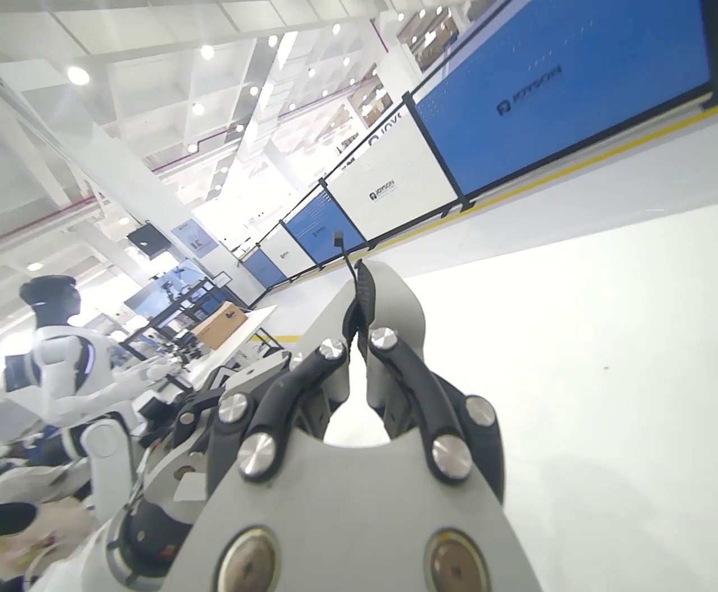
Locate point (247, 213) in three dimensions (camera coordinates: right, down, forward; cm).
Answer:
(-264.6, -132.2, 511.7)

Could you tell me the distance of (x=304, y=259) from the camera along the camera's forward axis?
419.1cm

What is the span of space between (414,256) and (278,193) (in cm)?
424.9

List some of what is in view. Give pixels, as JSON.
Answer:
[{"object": "zip tie", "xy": [345, 253]}]

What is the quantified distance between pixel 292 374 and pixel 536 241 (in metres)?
1.749

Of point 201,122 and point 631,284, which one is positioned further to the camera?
point 201,122

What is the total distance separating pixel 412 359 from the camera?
0.265ft

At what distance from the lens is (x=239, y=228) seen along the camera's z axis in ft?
16.413

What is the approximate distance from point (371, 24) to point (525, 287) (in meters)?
6.621

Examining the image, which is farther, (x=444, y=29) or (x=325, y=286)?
(x=444, y=29)

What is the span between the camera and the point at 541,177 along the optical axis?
78.86 inches

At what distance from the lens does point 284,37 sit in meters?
3.982

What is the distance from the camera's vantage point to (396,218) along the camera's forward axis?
2961mm

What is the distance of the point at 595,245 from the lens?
341mm

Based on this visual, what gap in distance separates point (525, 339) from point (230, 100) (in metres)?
5.539

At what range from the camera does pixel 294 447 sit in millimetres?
61

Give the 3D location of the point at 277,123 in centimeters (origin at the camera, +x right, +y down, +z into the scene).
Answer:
(-202.5, -320.9, 515.5)

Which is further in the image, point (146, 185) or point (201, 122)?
point (201, 122)
